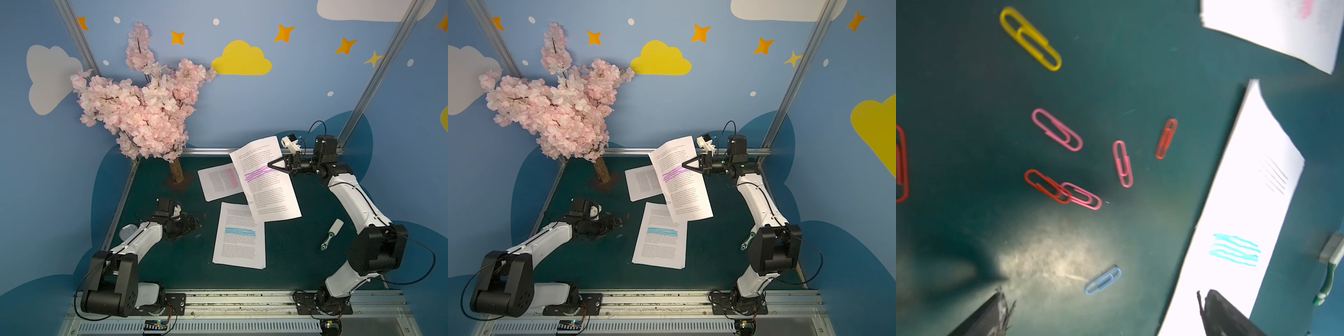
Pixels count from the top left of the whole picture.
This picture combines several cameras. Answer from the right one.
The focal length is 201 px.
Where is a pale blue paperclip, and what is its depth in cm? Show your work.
Position in the image: (1103, 280)
Edges: (1085, 292), (1120, 269)
Size in the image = √((1120 − 1085)² + (292 − 269)²) = 42 px
True size ≈ 2.9 cm
Depth = focal length × true size ÷ size in the image = 201 × 2.9 ÷ 42 = 13.9 cm
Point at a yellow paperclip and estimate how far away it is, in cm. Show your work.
Position in the image: (1030, 38)
Edges: (1023, 47), (1038, 31)
Size in the image = √((1038 − 1023)² + (47 − 31)²) = 22 px
True size ≈ 1.0 cm
Depth = focal length × true size ÷ size in the image = 201 × 1.0 ÷ 22 = 9.1 cm
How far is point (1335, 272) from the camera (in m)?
0.544
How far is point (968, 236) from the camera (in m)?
0.095
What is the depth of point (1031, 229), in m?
0.110
